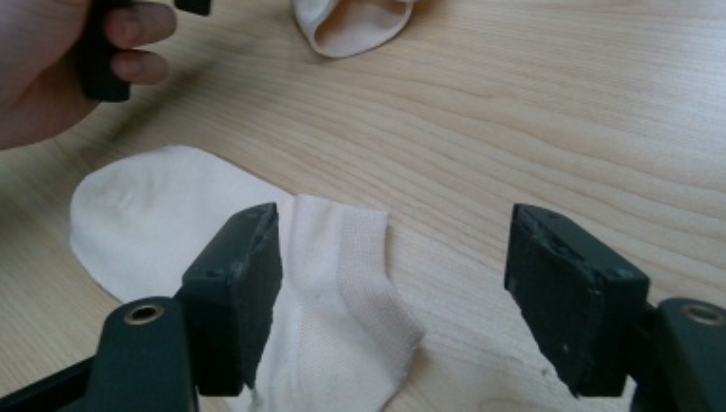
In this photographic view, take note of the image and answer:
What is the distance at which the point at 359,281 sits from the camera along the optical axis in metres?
0.150

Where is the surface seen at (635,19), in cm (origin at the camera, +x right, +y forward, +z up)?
(14.1, 21.2, 9.6)

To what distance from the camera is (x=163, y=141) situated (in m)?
0.239

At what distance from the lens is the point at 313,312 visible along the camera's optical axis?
0.497 feet

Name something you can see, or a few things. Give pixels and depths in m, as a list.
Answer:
- flat sock [325,285]: 0.153 m

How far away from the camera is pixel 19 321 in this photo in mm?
186

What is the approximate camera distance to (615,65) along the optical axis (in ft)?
0.651

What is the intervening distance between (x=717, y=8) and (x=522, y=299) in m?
0.214

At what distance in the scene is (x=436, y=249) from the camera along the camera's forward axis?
0.163 m

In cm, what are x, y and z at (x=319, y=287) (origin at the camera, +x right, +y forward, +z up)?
(-1.6, 15.4, -3.0)

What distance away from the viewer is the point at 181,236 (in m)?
0.188

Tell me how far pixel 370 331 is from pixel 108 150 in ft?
0.659

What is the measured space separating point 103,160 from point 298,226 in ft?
0.496

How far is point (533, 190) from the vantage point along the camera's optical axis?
16.9cm

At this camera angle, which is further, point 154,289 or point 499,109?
point 499,109

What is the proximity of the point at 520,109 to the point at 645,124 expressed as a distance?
0.169 feet

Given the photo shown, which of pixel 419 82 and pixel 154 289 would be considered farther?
pixel 419 82

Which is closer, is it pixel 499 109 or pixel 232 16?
pixel 499 109
